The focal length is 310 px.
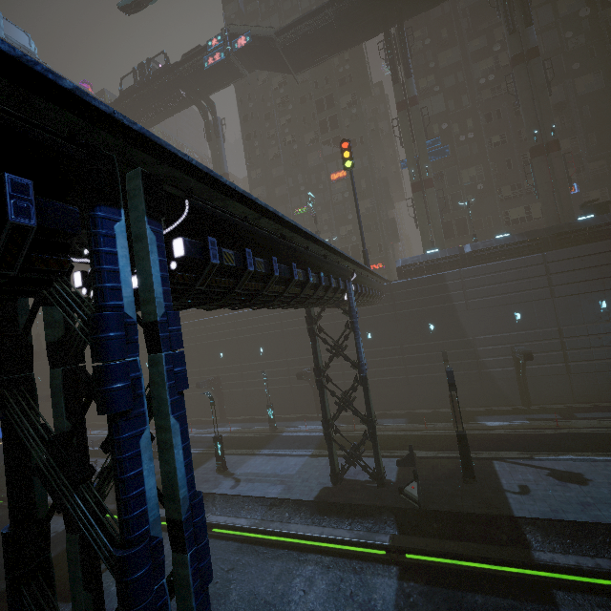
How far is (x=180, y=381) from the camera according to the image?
4898 millimetres

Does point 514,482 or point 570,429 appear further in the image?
point 570,429

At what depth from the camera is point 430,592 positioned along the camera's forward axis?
11.1 m

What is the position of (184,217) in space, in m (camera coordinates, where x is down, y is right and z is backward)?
(-1.62, -2.21, -5.60)

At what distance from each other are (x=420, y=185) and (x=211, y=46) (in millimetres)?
27841

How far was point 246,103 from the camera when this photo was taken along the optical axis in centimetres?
4647

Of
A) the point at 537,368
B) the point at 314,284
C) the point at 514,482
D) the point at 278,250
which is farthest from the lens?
the point at 537,368

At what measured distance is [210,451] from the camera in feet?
84.3

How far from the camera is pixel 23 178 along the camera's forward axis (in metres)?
3.33

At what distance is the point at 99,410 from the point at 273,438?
968 inches

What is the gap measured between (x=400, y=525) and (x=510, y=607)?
463 cm

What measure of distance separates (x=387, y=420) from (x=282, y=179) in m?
36.3

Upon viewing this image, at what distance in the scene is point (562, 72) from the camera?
108 ft

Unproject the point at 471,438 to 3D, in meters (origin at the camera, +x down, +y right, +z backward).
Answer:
(8.90, 11.07, -20.42)

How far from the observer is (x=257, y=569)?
44.1 feet

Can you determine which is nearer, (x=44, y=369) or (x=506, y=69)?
(x=506, y=69)

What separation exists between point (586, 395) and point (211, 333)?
117ft

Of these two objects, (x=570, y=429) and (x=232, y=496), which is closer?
(x=232, y=496)

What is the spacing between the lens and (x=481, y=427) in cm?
2192

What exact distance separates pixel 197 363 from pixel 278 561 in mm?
27313

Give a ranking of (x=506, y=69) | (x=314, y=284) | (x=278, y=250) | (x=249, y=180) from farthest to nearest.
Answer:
1. (x=249, y=180)
2. (x=506, y=69)
3. (x=314, y=284)
4. (x=278, y=250)

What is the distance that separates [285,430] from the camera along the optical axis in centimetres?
2795

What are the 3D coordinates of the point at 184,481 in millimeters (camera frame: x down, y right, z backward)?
(2705, -1855, -4691)
